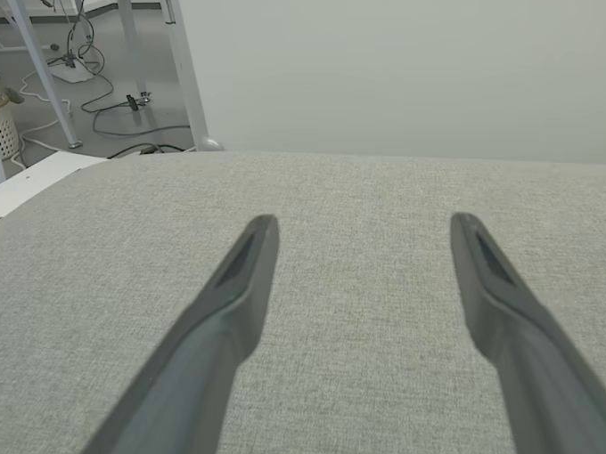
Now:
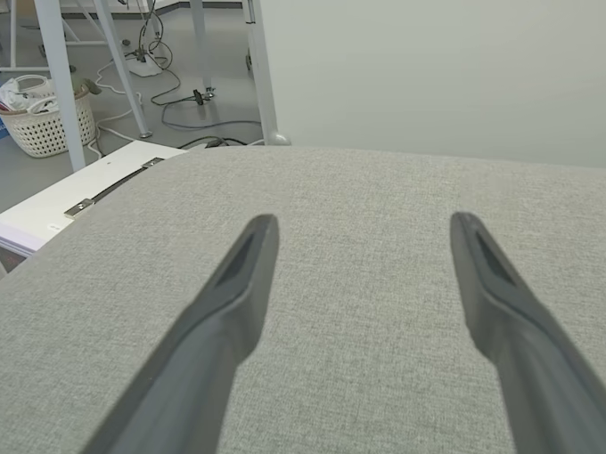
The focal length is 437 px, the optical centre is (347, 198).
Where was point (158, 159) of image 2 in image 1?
[78, 171]
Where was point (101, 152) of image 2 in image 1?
[24, 166]
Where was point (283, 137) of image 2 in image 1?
[215, 142]
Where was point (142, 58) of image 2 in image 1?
[71, 63]
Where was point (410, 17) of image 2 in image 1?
[334, 16]
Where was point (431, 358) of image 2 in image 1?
[339, 371]
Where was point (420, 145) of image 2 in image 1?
[354, 145]
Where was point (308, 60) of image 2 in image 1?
[234, 61]
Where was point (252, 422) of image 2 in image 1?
out of view
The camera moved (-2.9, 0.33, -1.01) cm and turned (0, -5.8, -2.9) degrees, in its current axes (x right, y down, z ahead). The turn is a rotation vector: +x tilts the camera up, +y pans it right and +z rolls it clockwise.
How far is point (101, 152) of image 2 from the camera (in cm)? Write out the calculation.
Same point in image 1: (24, 166)
Lens distortion: too large to triangulate
Estimated depth ≈ 124.8 cm
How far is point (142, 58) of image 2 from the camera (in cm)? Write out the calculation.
Same point in image 1: (71, 63)
Lens distortion: small
Without the rotation = (71, 63) rotated by (0, 5.8, 2.9) degrees = (136, 58)
Parallax in x = 136 − 142 = -6 px, too small to triangulate
Estimated depth ≈ 187.8 cm
